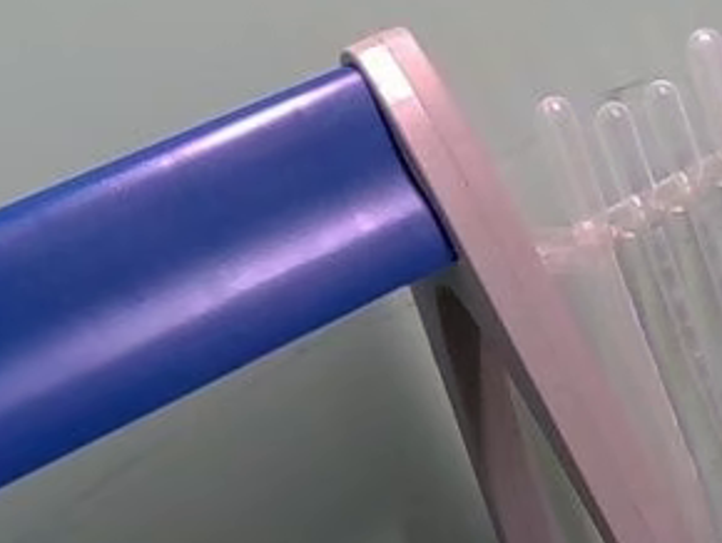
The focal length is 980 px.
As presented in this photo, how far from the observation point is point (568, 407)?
30.5 cm

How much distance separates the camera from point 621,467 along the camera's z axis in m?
0.31

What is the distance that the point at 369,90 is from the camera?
30.9 cm

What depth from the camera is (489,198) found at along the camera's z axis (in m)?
0.30

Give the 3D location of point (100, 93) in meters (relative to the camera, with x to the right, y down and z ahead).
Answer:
(-0.098, -0.067, 0.389)

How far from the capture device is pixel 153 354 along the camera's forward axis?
0.917 ft

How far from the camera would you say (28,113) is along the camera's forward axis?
38.2 centimetres

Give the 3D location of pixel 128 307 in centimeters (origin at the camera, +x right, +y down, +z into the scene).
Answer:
(-6.4, 1.0, 28.0)

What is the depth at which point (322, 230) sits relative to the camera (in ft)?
0.98

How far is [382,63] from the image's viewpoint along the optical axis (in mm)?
307

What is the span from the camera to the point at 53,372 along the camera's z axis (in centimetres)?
27.3

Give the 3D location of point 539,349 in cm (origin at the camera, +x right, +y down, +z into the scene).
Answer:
(5.6, 2.5, 30.4)
